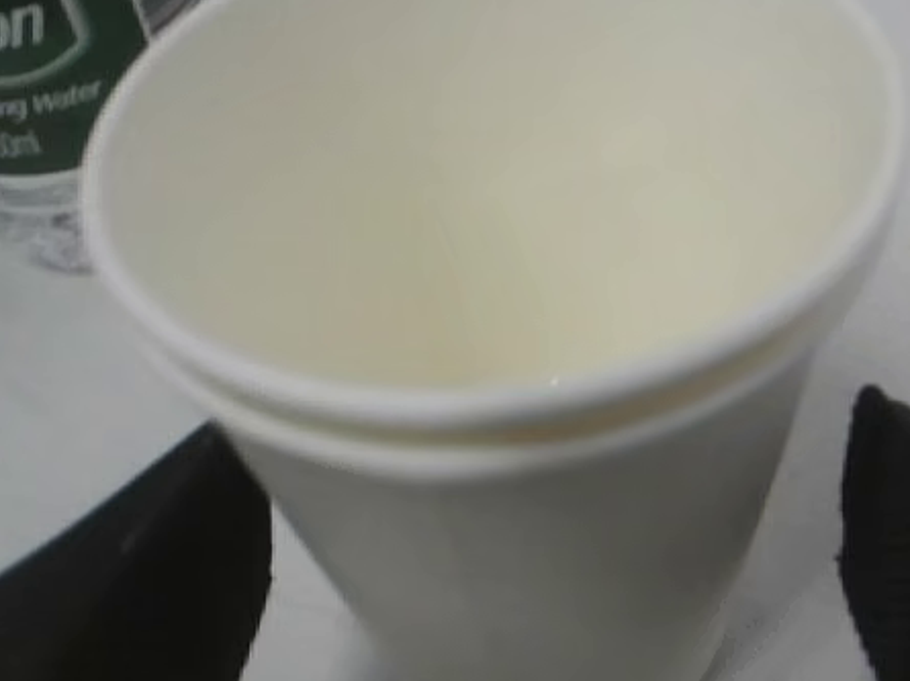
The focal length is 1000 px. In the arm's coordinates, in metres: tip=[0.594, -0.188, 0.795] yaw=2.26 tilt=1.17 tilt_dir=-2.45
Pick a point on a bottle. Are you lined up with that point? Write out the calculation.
Bottle: pixel (39, 13)
Where the gripper would land if lowered straight down: (555, 602)
Gap right in the picture ≈ -0.083 m
Gap up in the picture ≈ 0.080 m
Picture right, in the arm's axes = (cos(yaw), sin(yaw)) = (cos(2.26), sin(2.26)) = (-0.636, 0.772)
Picture up, in the arm's axes = (-sin(yaw), cos(yaw)) = (-0.772, -0.636)
Move = gap right × picture right + gap up × picture up = -0.083 × (-0.636, 0.772) + 0.080 × (-0.772, -0.636) = (-0.009, -0.115) m
Goal = tip + move = (0.594, -0.188) + (-0.009, -0.115) = (0.585, -0.303) m
Length of the move = √((-0.009)² + (-0.115)²) = 0.115 m
Lined up (within 0.02 m)? 0.115 ≥ 0.02, so no
